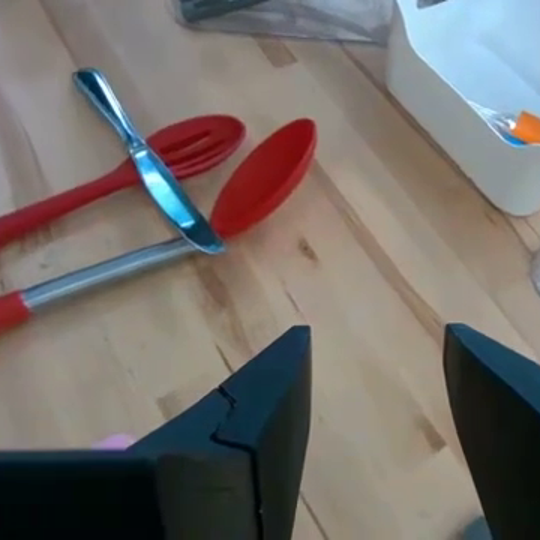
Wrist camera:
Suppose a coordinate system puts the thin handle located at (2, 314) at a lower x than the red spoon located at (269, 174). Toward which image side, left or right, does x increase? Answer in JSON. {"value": "right"}
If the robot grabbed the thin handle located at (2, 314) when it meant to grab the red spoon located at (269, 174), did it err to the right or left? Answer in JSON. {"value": "left"}
